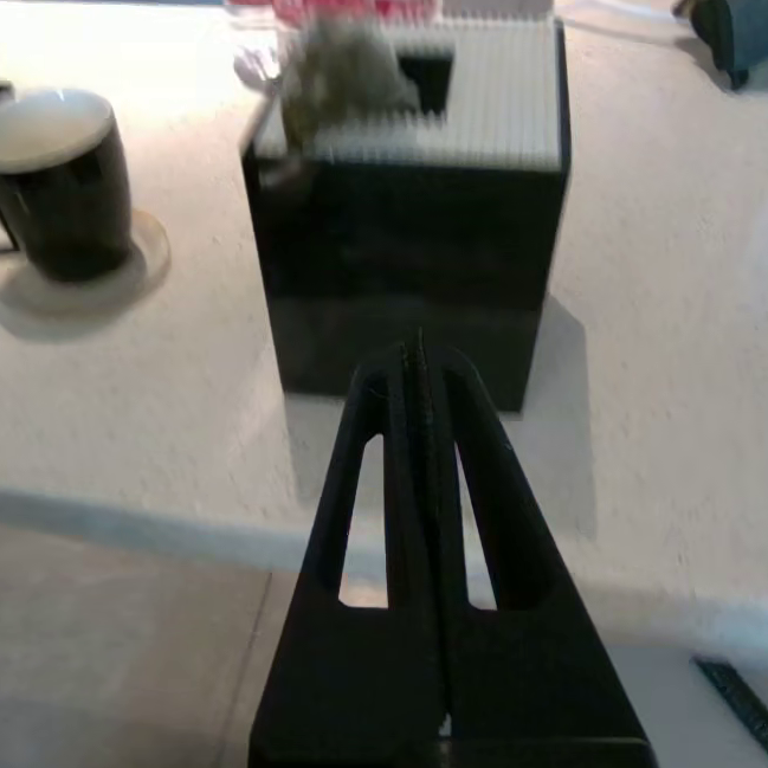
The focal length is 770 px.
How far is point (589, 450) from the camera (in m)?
0.39
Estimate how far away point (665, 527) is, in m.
0.36
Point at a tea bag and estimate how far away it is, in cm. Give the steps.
Pixel: (344, 83)
Endpoints: (281, 93), (396, 55)
Size in pixels = sqrt((396 - 281)**2 + (93 - 55)**2) = 121 px
Real size ~ 4.6 cm
Distance from the camera = focal length * real size / size in pixels = 770 * 4.6 / 121 = 29.3 cm
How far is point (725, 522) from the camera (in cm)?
36.2
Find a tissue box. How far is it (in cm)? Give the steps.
Pixel: (408, 213)
Endpoints: (251, 215), (560, 215)
Size in pixels = 560 - 251 = 309 px
Real size ~ 12.5 cm
Distance from the camera = focal length * real size / size in pixels = 770 * 12.5 / 309 = 31.1 cm
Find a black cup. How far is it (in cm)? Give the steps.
Pixel: (2, 136)
Endpoints: (27, 93), (32, 264)
Size in pixels = sqrt((32 - 27)**2 + (264 - 93)**2) = 171 px
Real size ~ 10.4 cm
Distance from the camera = focal length * real size / size in pixels = 770 * 10.4 / 171 = 46.8 cm
